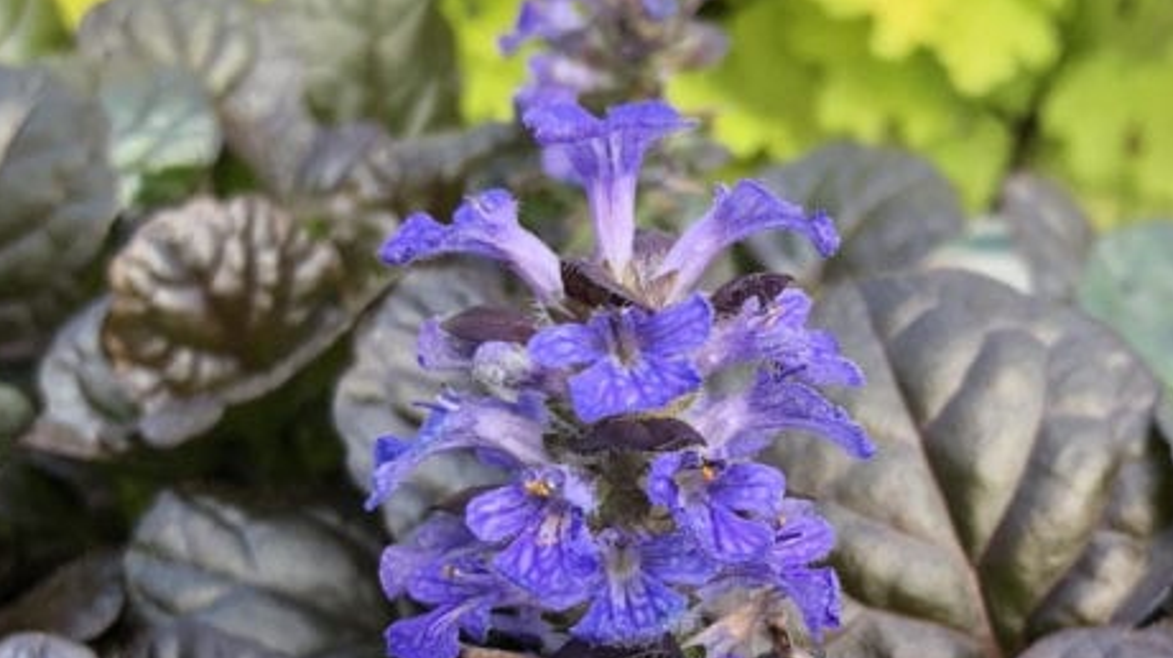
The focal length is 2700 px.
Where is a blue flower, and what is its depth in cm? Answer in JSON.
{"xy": [628, 358], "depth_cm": 20.4}
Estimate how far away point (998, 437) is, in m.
0.274
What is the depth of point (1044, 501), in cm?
27.5
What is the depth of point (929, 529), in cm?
27.4
